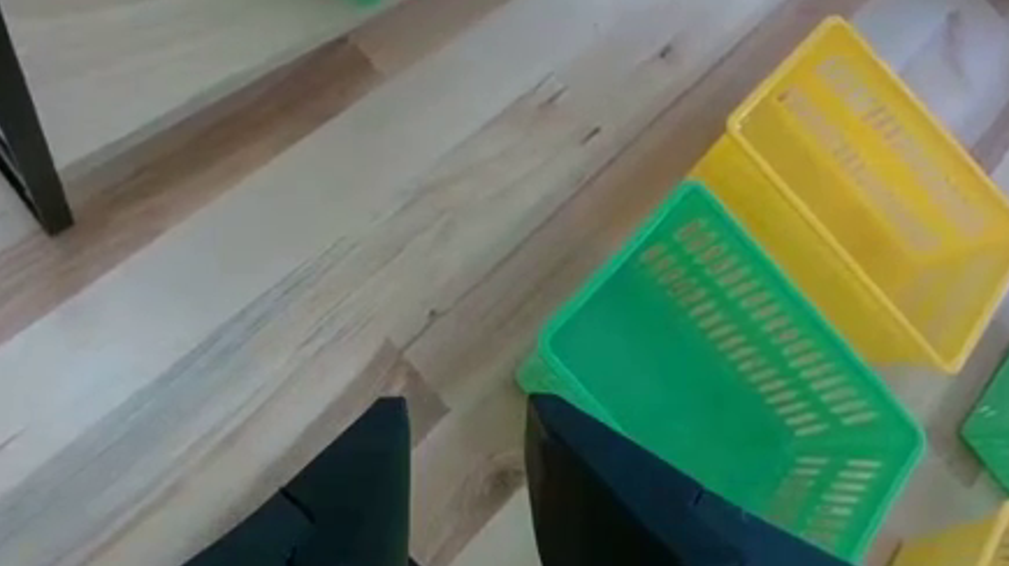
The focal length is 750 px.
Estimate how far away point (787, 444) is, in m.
0.362
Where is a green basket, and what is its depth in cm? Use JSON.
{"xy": [692, 351], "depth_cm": 36.2}
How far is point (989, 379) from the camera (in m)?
0.421
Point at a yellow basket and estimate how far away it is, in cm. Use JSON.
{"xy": [845, 177], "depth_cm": 42.3}
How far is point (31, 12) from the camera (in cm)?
26.7
